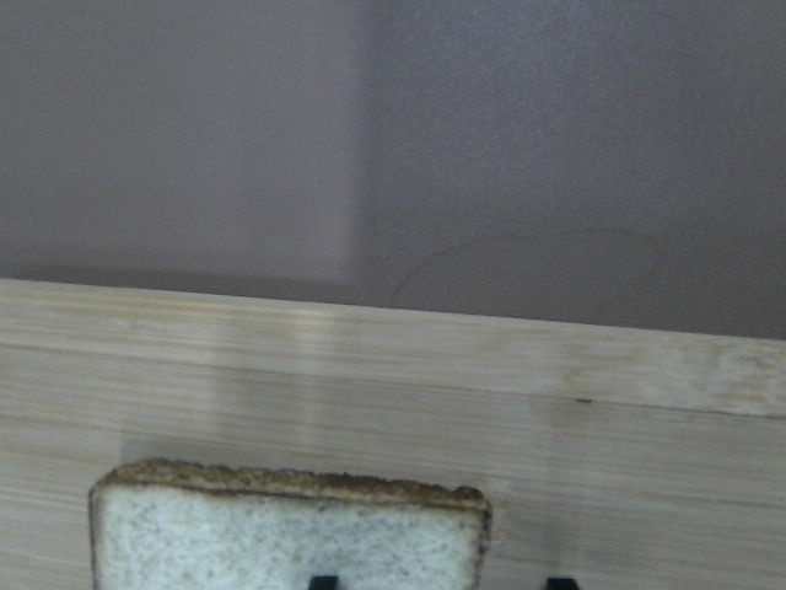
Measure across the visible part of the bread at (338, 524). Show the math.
Actual span ~ 10.8 cm
Edges: (91, 524), (489, 524)
Span in the image = 489 - 91 = 398 px
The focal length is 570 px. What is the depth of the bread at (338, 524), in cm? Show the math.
Depth = focal length * actual span / span in the image = 570 * 10.8 / 398 = 15.5 cm
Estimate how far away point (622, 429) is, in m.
0.151
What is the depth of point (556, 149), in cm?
16.7
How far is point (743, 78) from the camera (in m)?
0.158
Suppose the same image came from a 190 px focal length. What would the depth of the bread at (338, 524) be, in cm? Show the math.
Depth = focal length * actual span / span in the image = 190 * 10.8 / 398 = 5.2 cm
